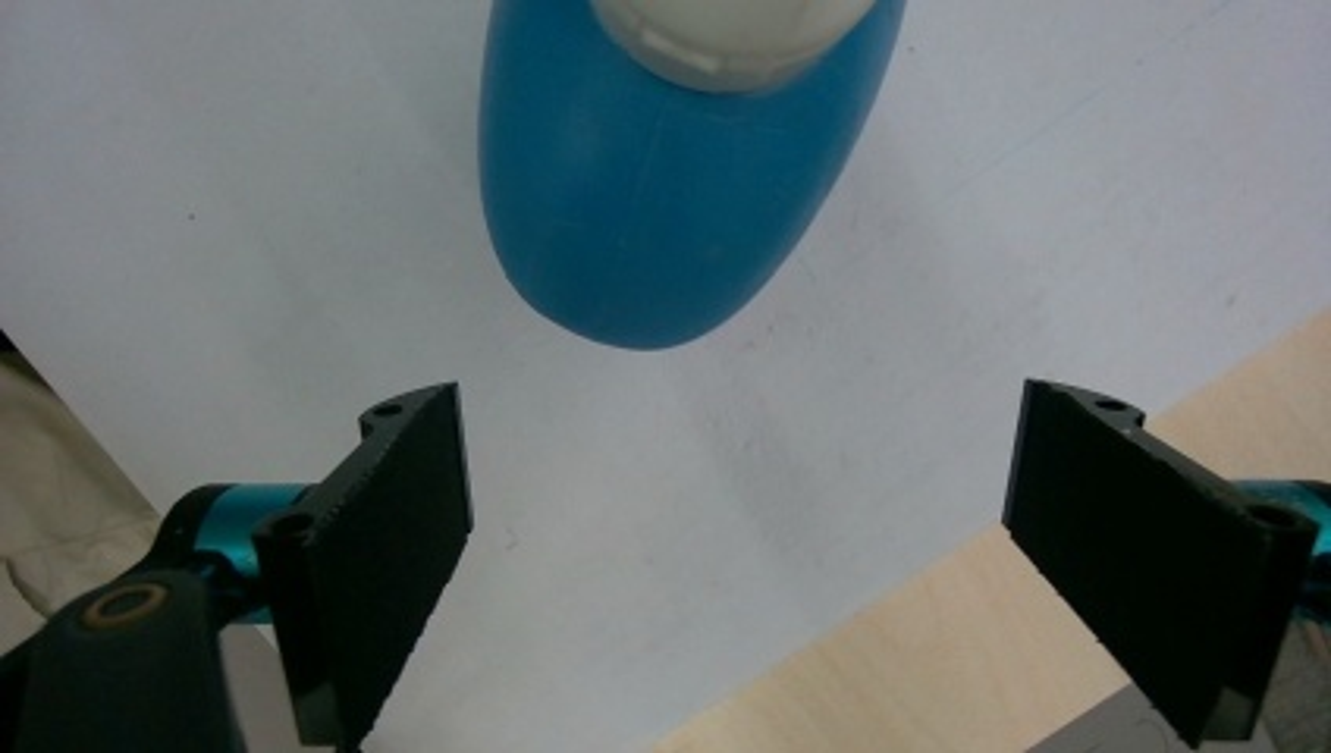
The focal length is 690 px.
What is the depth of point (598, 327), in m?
0.104
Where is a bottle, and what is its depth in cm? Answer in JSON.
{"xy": [682, 174], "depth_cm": 8.2}
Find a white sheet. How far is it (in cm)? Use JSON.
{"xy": [237, 202], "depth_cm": 23.8}
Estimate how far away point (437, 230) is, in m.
0.244
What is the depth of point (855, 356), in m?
0.262
